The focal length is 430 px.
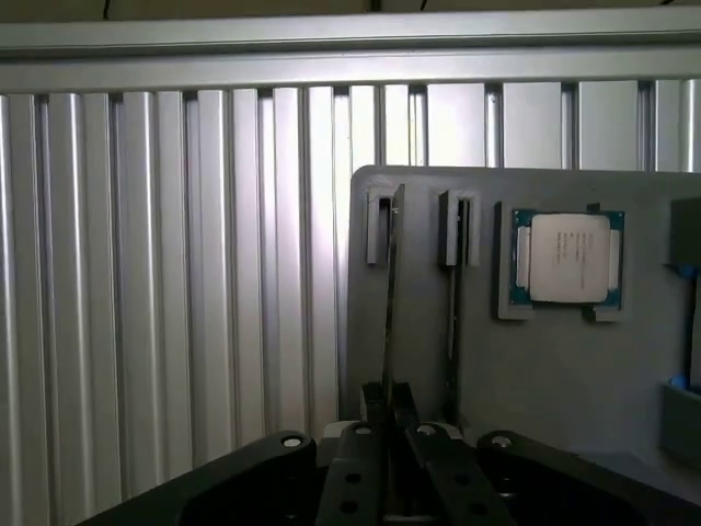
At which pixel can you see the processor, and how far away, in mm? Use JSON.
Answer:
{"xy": [567, 258], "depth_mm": 205}

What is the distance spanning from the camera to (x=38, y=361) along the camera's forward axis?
0.760 ft

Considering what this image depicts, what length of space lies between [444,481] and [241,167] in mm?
188

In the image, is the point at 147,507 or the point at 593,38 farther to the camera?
the point at 593,38

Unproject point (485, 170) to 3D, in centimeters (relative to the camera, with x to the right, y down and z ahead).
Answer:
(6.9, -5.0, 21.9)

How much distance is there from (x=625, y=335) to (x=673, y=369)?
0.099 feet

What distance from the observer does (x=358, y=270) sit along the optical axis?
0.222m

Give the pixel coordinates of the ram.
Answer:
[391, 296]

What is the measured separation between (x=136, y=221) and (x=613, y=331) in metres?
0.256

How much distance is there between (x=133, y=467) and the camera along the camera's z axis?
0.760 ft

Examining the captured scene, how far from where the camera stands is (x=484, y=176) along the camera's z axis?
0.218 metres

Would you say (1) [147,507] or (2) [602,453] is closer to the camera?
(1) [147,507]

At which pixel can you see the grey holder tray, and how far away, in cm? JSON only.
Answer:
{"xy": [547, 372], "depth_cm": 22.0}

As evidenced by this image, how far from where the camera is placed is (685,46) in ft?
0.727

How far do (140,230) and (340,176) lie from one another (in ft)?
0.361

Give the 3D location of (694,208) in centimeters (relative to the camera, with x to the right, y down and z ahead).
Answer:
(16.2, -2.8, 20.0)

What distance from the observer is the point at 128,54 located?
0.232 meters

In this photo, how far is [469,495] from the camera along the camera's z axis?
7.7 cm

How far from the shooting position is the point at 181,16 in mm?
231
